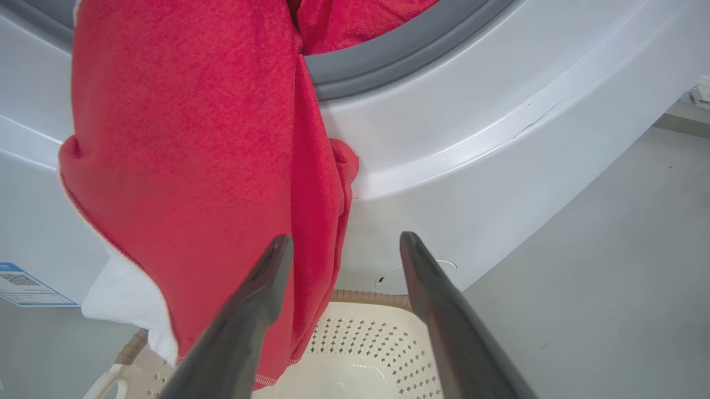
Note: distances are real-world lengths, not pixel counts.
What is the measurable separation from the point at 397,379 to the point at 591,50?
1.156ft

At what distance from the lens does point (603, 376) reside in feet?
1.33

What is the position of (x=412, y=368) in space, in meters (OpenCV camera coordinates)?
(0.062, 0.169, 0.292)

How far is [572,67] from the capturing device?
0.533ft

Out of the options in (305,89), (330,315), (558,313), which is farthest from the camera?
(558,313)

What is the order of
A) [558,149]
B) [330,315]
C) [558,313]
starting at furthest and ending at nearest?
[558,313]
[330,315]
[558,149]

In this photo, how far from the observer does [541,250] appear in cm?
55.3

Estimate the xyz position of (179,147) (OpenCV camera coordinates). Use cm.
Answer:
(-8.5, -3.2, 12.8)

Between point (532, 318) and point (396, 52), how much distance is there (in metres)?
0.49

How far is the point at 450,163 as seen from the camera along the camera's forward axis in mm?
205

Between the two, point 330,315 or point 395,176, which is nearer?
point 395,176

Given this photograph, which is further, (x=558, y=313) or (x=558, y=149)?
(x=558, y=313)

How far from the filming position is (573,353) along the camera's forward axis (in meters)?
0.42

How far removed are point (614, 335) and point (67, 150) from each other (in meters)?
0.73

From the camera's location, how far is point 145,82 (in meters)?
0.12

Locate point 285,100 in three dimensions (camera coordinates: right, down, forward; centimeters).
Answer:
(-3.5, -5.7, 13.5)

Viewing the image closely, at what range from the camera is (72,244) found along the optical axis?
0.21 meters

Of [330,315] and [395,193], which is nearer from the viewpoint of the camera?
[395,193]

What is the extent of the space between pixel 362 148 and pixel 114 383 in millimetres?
256

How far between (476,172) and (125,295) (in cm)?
26.2

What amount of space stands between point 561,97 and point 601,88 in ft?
0.08

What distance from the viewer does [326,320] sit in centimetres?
28.9

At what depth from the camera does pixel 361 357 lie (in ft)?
1.14
